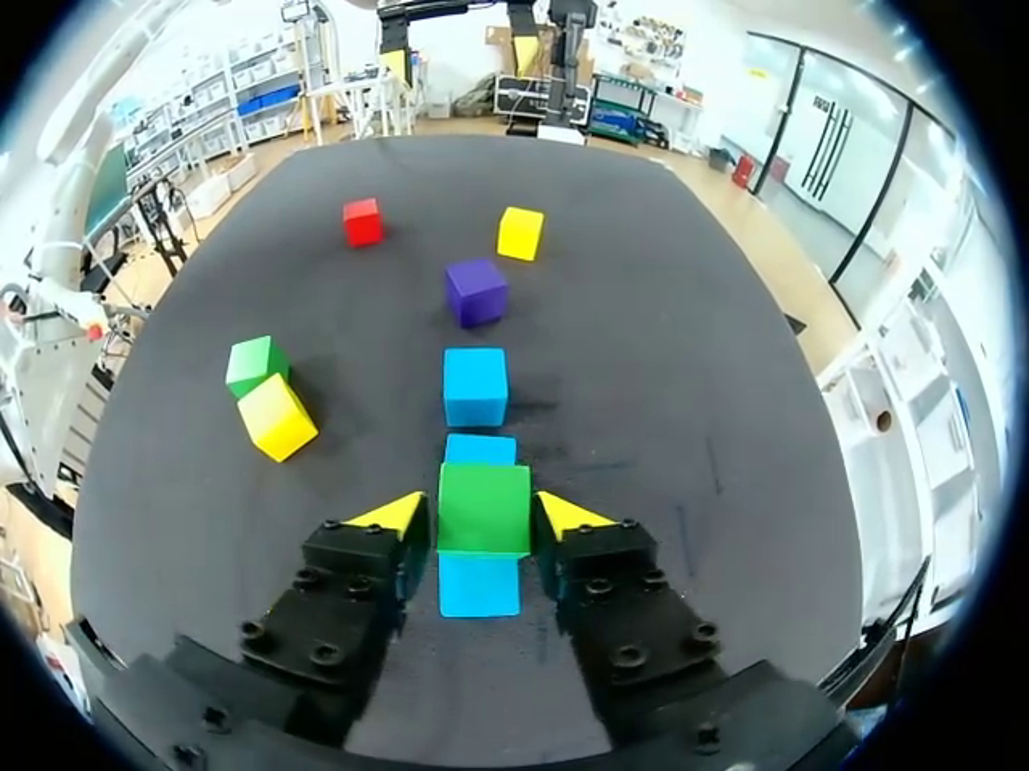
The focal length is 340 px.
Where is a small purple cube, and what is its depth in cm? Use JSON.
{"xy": [476, 285], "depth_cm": 20.0}
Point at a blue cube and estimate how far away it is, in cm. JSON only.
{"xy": [473, 370], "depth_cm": 16.5}
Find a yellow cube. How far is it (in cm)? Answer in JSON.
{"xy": [277, 421], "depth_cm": 14.1}
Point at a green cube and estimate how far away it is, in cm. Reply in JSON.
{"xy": [484, 498], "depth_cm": 10.6}
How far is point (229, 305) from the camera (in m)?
0.222
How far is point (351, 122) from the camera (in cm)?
280.4
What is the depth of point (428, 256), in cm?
25.9
